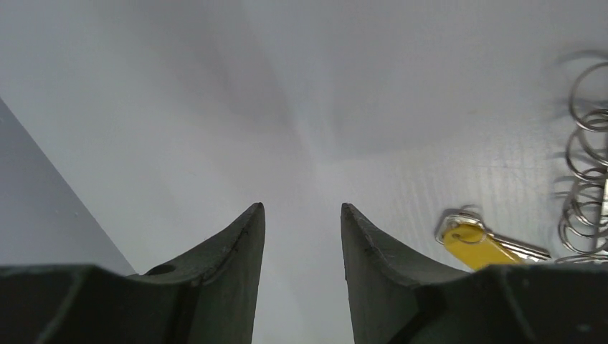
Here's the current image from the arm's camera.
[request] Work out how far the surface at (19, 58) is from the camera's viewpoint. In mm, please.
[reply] I'd estimate 225 millimetres.
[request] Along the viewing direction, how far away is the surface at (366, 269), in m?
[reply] 0.085 metres.
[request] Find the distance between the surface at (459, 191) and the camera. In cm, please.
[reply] Around 15.2 centimetres.
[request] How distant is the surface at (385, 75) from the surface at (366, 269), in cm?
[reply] Around 9.0 centimetres.
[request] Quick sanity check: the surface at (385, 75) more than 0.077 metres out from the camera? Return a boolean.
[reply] true
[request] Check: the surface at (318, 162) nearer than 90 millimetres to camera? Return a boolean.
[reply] false
